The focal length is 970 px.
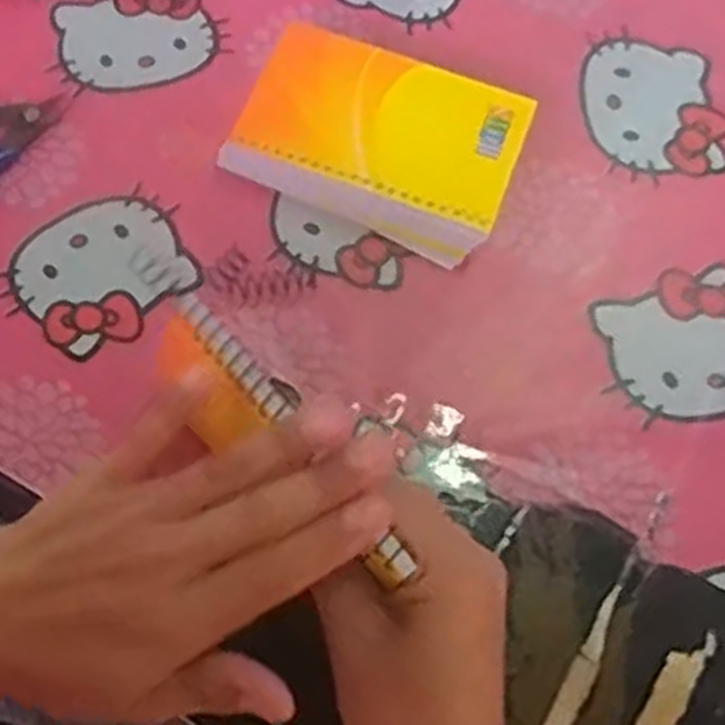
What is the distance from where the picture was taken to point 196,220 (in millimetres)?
466

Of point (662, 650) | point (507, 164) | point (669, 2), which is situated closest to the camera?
point (662, 650)

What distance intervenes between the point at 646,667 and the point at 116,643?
0.708 ft

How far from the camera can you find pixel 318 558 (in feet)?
1.083

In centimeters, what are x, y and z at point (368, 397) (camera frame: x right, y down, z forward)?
(0.2, 1.5, 43.8)

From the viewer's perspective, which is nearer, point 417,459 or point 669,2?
point 417,459

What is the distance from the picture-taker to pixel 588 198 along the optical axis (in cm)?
49.0

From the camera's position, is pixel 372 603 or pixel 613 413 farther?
pixel 613 413

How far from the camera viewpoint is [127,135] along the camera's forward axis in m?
0.476

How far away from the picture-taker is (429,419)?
1.443 feet

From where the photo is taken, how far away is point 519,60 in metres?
0.520

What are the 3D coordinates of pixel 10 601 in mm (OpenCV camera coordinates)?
(-126, 85, 341)

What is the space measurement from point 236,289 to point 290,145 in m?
0.075

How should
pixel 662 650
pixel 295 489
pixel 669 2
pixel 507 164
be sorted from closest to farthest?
pixel 295 489 < pixel 662 650 < pixel 507 164 < pixel 669 2

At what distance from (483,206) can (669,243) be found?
9.6cm

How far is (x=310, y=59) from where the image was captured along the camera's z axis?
1.559 ft

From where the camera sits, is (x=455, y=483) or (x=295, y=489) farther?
(x=455, y=483)

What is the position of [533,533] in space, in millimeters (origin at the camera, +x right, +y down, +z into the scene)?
(72, 72, 431)

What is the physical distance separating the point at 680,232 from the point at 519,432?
0.439ft

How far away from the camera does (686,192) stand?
0.498m

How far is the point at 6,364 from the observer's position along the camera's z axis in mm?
430

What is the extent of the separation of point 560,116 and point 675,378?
0.147 metres

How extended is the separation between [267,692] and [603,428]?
19.9cm
